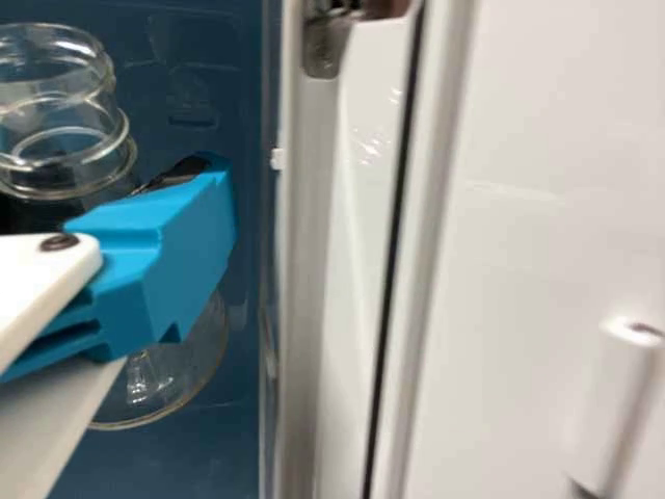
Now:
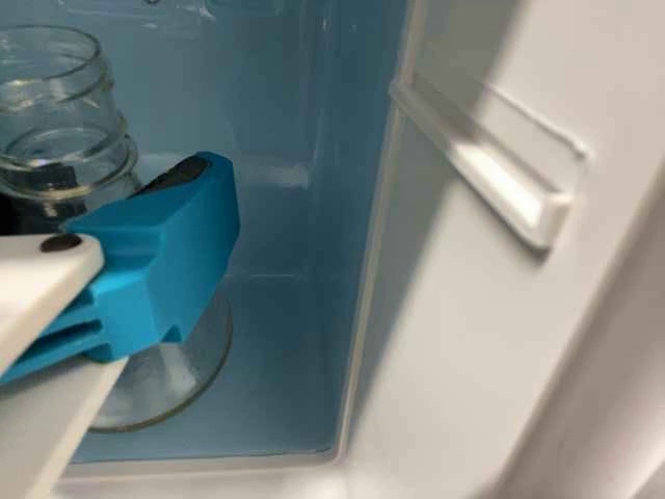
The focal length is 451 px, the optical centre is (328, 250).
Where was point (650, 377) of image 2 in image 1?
[310, 429]
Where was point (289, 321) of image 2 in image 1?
[231, 437]
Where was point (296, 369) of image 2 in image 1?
[234, 472]
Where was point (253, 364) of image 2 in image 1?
[202, 471]
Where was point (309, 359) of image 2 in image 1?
[243, 463]
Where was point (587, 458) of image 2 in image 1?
[307, 466]
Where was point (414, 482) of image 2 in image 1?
out of view
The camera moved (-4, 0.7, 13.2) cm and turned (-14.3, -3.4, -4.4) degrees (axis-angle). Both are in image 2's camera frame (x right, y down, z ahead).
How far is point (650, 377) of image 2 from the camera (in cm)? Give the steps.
In image 1: (310, 429)
Lens distortion: small
Without the rotation = (310, 429) rotated by (14.3, 3.4, 4.4) degrees = (329, 307)
Disparity in x = 329 - 650 = -321 px
Pixels from centre = 329 - 328 = 1 px
Depth = (focal length * move right - pixels from centre * move ahead) / disparity = (451 * (-4) - 1 * 13.2) / (-321) = (-1804 - 13.2) / (-321) = -1817.2 / (-321) = 5.7 cm
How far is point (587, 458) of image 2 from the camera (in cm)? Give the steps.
In image 1: (307, 466)
Lens distortion: small
Without the rotation = (307, 466) rotated by (14.3, 3.4, 4.4) degrees = (323, 339)
Disparity in x = 323 - 587 = -264 px
Pixels from centre = 323 - 328 = -5 px
Depth = (focal length * move right - pixels from centre * move ahead) / disparity = (451 * (-4) - (-5) * 13.2) / (-264) = (-1804 - (-66)) / (-264) = -1738 / (-264) = 6.6 cm
